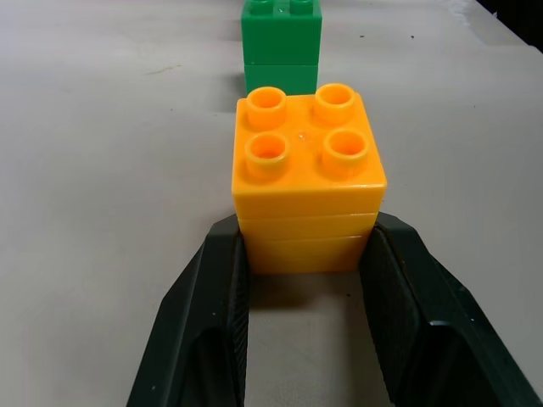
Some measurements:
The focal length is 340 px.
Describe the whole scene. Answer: A gripper with two dark fingers holds a stack of orange-yellow toy bricks with four round studs on top. Behind it, a stack of green toy bricks stands on a plain grey surface.
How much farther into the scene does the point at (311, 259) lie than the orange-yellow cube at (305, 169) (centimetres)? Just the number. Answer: 2.0
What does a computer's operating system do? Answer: It manages the computer's hardware and lets other programs run on it.
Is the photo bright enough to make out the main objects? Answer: Yes, the scene is lit well enough to see the main objects clearly.
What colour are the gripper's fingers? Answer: The gripper's fingers are black.
